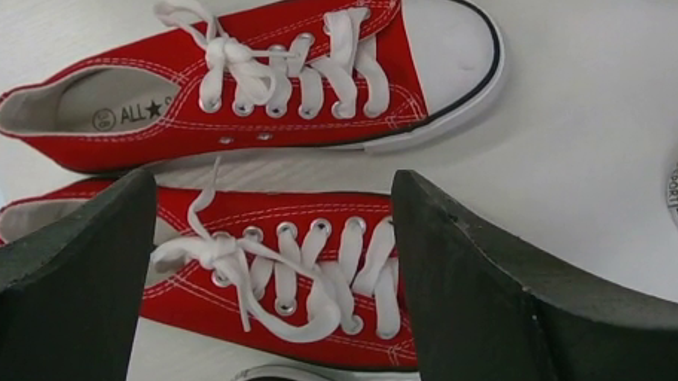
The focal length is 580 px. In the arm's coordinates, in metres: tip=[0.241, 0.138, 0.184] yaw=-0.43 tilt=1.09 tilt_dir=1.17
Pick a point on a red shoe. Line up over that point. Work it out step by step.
Red shoe: at (381, 67)
Spot straight below the gripper: (292, 211)
Offset right in the picture ≈ 0.043 m
Offset up in the picture ≈ 0.067 m
Picture right, in the arm's axes = (cos(yaw), sin(yaw)) = (cos(-0.43), sin(-0.43)) = (0.909, -0.417)
Picture up, in the arm's axes = (-sin(yaw), cos(yaw)) = (0.417, 0.909)
Move = offset right · picture right + offset up · picture up = 0.043 · (0.909, -0.417) + 0.067 · (0.417, 0.909) = (0.067, 0.043) m
New position = tip + move = (0.241, 0.138) + (0.067, 0.043) = (0.308, 0.181) m
Distance to move = √(0.067² + 0.043²) = 0.080 m
Lined up before moving (within 0.02 m)? 0.080 ≥ 0.02, so no
